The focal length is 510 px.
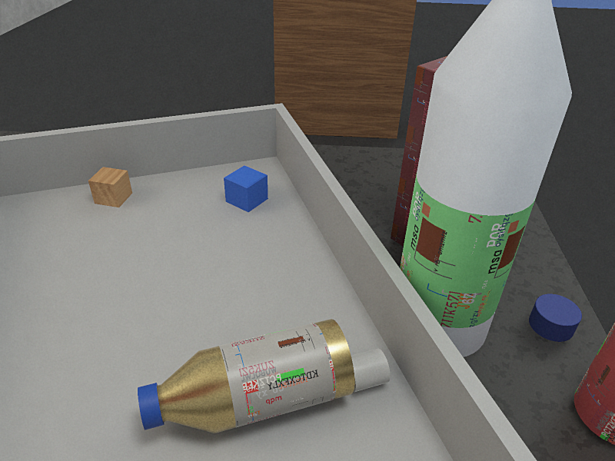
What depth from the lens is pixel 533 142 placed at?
1.061ft

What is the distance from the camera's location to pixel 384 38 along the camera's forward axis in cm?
212.5

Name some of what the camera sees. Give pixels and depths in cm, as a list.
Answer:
- cube (246, 188): 58.9 cm
- cylinder (555, 317): 46.2 cm
- block (110, 187): 59.6 cm
- bottle (253, 379): 36.0 cm

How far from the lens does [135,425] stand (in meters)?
0.390

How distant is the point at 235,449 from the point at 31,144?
43.7 cm

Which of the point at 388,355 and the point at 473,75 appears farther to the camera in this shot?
the point at 388,355

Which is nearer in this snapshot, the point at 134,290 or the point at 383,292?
the point at 383,292

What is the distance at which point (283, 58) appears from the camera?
86.46 inches

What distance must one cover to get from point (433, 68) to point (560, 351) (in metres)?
0.276

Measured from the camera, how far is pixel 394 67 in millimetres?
2199

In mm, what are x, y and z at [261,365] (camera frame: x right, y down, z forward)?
(-32, 96, 365)

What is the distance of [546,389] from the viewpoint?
428 mm

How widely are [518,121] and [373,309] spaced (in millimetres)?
220

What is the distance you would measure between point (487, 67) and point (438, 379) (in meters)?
0.216

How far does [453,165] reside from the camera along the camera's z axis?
34.5 cm

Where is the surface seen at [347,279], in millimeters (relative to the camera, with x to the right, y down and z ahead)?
(41, 50, 523)

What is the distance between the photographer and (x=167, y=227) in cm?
58.5

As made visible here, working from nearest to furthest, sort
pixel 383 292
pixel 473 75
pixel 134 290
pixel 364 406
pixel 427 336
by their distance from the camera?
1. pixel 473 75
2. pixel 427 336
3. pixel 364 406
4. pixel 383 292
5. pixel 134 290
